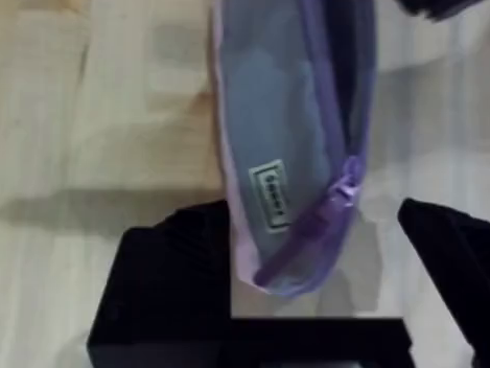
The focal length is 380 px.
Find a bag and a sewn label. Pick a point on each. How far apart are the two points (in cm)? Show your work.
Bag: at (296, 38), depth ≈ 19.1 cm
Sewn label: at (267, 175), depth ≈ 20.8 cm
Difference across the image ≈ 6.9 cm
Depth difference = 20.8 - 19.1 = 1.7 cm
Straight-line distance = √(difference across the image² + depth difference²) = √(6.9² + 1.7²) = 7.1 cm
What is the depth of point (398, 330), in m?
0.103
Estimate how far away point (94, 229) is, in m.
0.245
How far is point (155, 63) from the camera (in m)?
0.267
